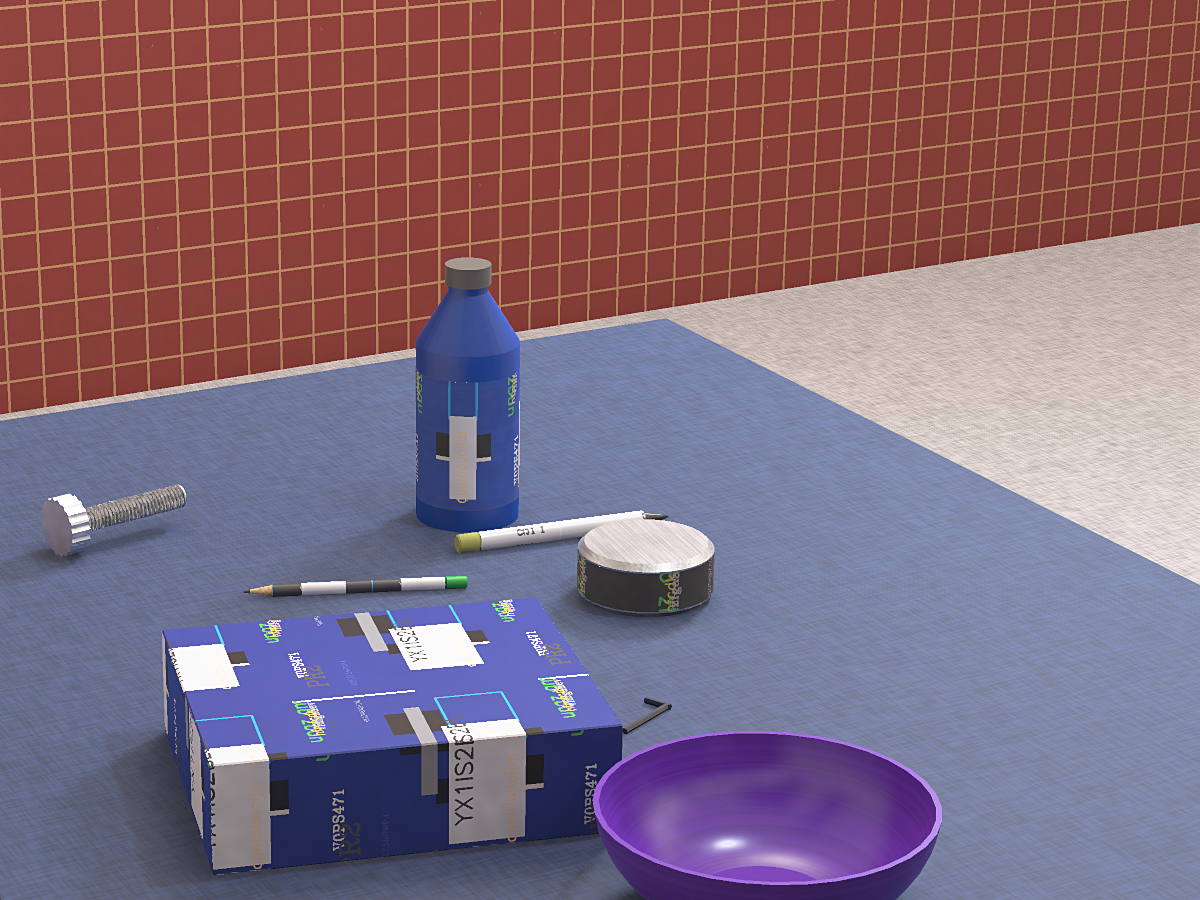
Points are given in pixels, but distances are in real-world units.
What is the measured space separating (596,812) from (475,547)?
495 millimetres

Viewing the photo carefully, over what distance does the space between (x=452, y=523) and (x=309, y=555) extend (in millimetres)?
101

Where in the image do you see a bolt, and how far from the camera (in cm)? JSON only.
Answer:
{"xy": [79, 521], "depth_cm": 193.3}

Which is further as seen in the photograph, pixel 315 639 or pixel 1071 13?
pixel 1071 13

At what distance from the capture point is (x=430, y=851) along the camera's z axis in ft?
5.145

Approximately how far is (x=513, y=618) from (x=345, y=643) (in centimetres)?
9.9

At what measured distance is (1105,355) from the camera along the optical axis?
507.4 cm

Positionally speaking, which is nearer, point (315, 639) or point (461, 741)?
point (461, 741)

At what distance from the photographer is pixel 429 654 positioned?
5.430ft

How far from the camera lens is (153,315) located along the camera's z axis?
4.778 meters

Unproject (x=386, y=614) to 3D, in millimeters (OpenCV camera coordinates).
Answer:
(-119, 92, 1707)

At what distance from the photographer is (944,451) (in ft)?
15.107

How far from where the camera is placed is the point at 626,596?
186.4 cm

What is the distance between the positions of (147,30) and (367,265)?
1.832ft

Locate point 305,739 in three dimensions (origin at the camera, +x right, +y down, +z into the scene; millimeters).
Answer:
(-149, 147, 1549)

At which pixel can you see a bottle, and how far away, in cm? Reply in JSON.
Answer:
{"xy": [467, 407], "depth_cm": 197.4}

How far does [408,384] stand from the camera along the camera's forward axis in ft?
7.524

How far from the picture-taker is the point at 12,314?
4.653 metres

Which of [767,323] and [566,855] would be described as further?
[767,323]
